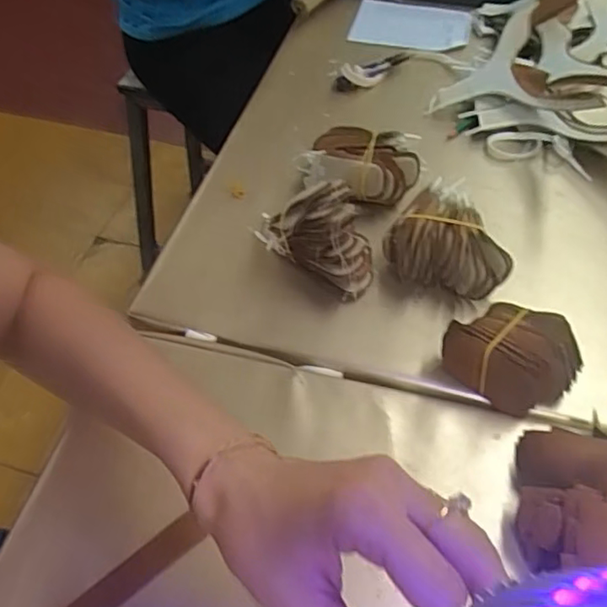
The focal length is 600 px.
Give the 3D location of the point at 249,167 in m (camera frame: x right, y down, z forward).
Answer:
(-0.051, -0.128, 0.560)

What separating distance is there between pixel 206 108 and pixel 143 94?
181 millimetres

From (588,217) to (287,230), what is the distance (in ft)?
0.934

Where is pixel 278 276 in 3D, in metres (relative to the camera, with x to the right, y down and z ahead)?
(-0.021, -0.022, 0.503)

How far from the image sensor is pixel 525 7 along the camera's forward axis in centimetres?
65.7

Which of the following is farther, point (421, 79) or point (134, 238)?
point (134, 238)

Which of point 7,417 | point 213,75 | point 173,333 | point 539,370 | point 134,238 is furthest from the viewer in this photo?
point 134,238

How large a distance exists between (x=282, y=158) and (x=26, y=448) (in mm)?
845

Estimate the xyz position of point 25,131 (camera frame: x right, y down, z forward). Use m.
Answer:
(-0.727, -0.451, 1.566)

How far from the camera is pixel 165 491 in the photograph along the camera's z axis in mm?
381

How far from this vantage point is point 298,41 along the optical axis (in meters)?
0.698

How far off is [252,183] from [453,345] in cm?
24.4

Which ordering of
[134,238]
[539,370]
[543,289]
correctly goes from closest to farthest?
[539,370] < [543,289] < [134,238]

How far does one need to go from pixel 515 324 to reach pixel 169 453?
0.254 meters

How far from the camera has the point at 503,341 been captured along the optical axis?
40.7 cm

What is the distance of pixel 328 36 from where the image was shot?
702 mm

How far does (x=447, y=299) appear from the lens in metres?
0.481

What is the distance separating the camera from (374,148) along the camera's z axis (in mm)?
525

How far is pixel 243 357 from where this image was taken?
1.453ft

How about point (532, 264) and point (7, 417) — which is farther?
point (7, 417)

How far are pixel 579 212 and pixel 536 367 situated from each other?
22.2 cm

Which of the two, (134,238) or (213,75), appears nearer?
(213,75)

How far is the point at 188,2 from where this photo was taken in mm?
826
